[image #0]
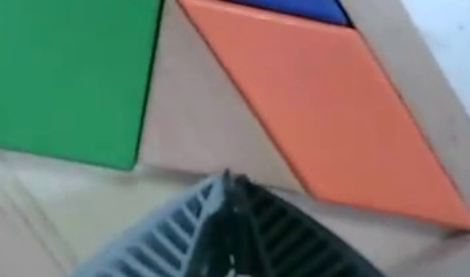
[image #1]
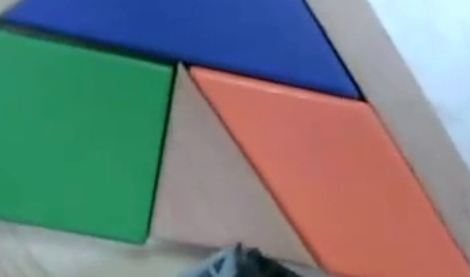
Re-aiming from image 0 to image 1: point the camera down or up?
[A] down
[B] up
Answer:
[B]
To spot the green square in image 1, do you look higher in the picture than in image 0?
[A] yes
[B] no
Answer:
[B]
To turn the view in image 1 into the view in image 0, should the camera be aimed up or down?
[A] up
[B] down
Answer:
[B]
